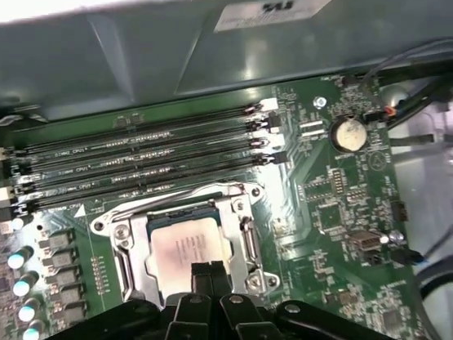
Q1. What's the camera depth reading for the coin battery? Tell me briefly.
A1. Around 199 mm.

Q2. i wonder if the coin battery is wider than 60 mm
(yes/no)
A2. No.

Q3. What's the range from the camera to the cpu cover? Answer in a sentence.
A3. It's 182 mm away.

